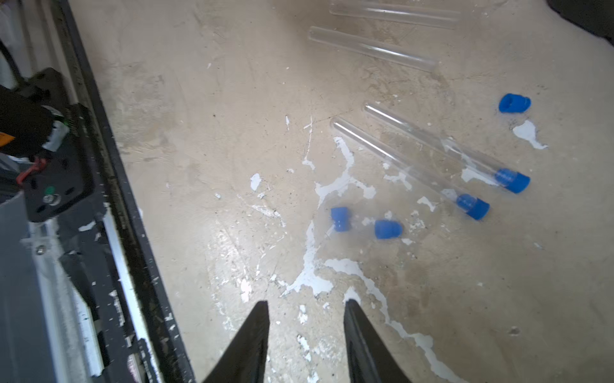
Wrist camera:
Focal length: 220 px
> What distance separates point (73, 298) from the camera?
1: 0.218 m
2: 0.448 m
1
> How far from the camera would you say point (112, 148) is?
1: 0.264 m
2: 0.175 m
1
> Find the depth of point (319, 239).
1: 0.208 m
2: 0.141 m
1
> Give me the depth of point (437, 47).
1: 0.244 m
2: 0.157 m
1
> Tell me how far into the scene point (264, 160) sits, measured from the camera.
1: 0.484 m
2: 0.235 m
2
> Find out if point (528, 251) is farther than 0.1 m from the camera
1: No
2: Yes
2
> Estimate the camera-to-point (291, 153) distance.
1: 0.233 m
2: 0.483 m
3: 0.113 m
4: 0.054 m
1
